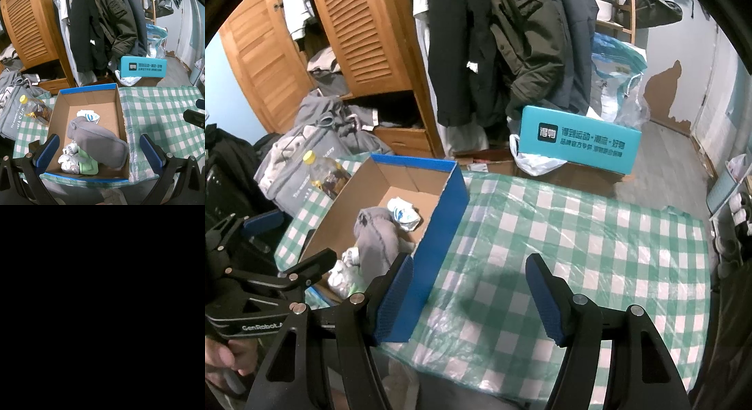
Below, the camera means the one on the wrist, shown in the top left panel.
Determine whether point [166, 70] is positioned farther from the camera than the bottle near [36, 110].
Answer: yes
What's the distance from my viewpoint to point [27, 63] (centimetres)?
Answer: approx. 61.3 centimetres
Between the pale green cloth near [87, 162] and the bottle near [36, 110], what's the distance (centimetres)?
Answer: approx. 24.8 centimetres
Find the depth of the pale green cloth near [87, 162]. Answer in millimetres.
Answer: approx. 260 millimetres
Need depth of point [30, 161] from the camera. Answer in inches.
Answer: approx. 2.0 inches
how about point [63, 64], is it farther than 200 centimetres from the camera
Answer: no
